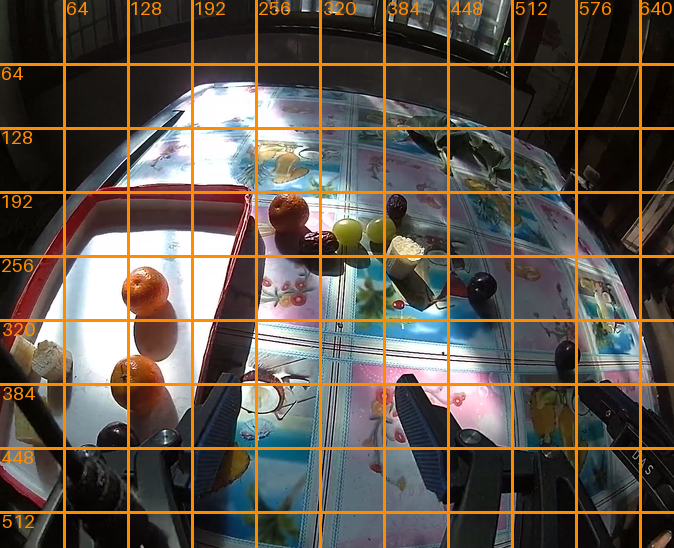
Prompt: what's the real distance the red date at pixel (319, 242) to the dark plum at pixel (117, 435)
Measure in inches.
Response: approx. 8 inches

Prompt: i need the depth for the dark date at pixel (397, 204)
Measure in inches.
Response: approx. 11 inches

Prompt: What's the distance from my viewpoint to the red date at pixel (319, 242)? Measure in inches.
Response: approx. 9 inches

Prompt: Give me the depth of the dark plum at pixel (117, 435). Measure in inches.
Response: approx. 5 inches

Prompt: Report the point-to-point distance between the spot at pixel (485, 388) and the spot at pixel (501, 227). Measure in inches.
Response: approx. 8 inches

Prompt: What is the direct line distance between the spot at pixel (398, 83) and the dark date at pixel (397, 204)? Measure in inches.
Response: approx. 44 inches

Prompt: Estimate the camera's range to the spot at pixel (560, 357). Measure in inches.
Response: approx. 8 inches

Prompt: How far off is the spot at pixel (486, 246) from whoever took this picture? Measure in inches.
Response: approx. 12 inches

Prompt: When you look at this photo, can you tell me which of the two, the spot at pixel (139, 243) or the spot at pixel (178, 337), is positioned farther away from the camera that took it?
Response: the spot at pixel (139, 243)

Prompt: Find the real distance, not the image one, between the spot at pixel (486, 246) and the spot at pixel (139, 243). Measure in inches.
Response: approx. 14 inches

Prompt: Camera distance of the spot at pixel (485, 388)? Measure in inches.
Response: approx. 8 inches

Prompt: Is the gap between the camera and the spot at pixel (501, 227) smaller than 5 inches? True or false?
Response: false

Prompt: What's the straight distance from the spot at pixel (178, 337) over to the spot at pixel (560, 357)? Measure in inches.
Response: approx. 13 inches

